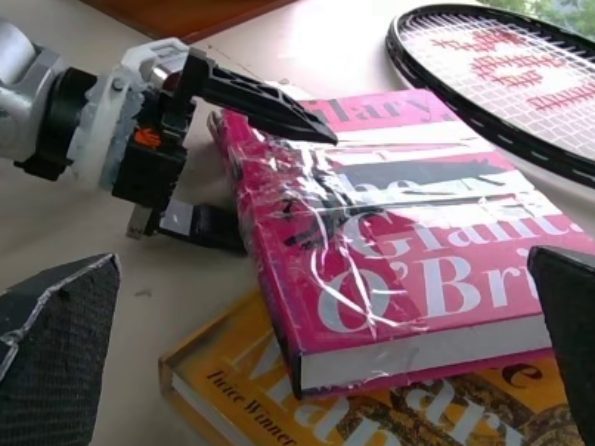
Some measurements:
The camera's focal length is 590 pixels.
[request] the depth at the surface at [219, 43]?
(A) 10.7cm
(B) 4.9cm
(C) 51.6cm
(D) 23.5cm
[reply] (C)
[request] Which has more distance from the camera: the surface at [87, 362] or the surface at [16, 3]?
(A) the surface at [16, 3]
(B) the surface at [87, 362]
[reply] (A)
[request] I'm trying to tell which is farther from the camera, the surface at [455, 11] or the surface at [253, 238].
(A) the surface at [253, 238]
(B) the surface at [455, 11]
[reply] (B)
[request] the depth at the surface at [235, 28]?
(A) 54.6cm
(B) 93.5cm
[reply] (A)
